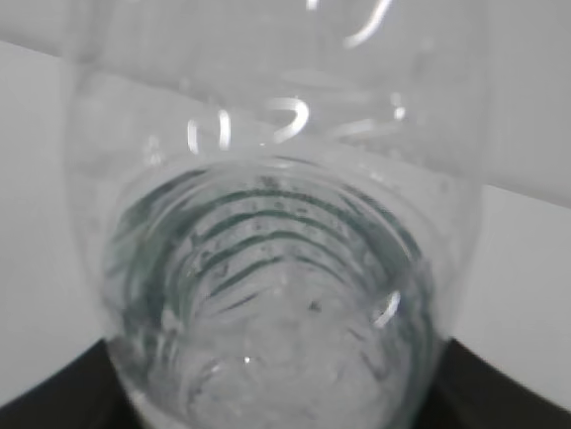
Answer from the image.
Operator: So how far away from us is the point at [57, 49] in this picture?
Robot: Approx. 49.8 cm.
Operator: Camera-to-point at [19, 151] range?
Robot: Approx. 35.6 cm.
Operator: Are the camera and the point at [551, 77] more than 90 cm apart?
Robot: No.
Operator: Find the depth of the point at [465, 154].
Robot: Approx. 42.9 cm.
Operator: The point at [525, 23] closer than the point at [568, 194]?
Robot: Yes.
